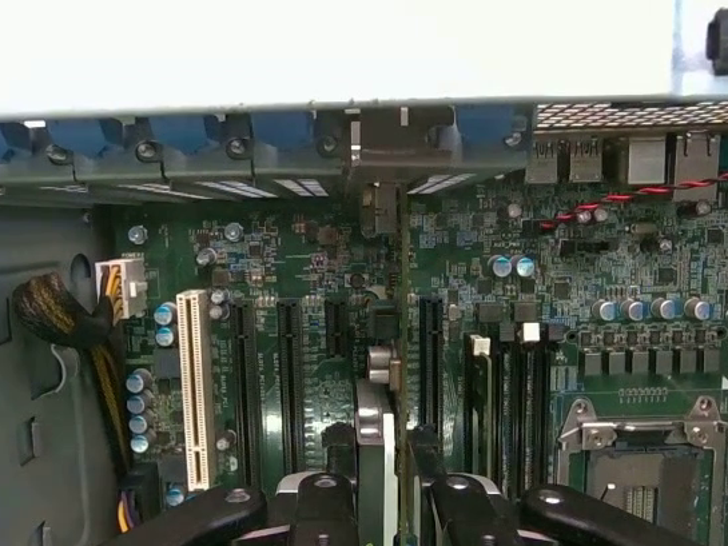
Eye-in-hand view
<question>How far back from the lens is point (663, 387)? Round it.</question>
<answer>roughly 9 inches</answer>
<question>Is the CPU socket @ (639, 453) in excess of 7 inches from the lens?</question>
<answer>yes</answer>
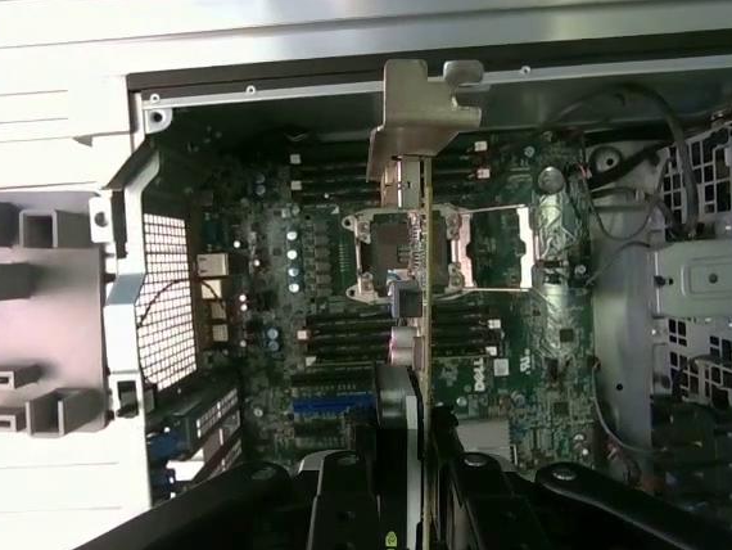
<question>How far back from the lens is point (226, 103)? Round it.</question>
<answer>roughly 10 inches</answer>
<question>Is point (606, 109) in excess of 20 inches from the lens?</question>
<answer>no</answer>
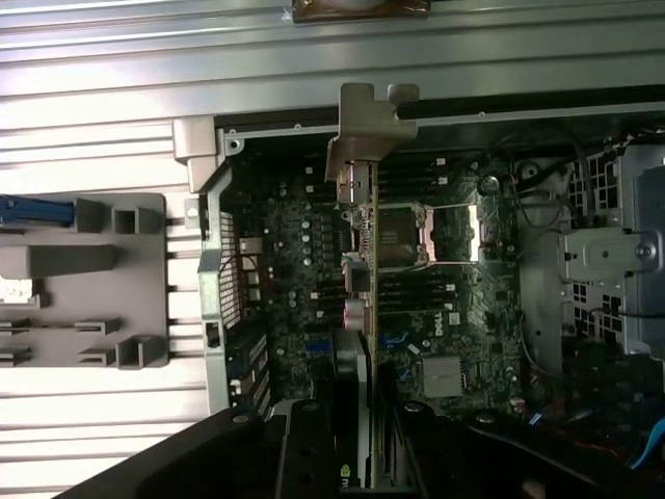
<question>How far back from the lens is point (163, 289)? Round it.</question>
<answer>roughly 19 inches</answer>
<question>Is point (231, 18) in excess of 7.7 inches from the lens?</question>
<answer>yes</answer>
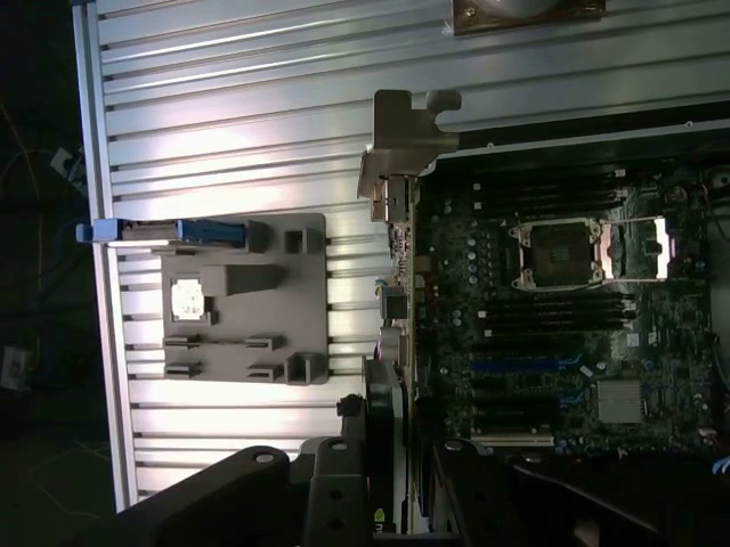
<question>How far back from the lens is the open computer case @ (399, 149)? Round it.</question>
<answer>roughly 5 inches</answer>
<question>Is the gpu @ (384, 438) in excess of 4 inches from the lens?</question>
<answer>yes</answer>
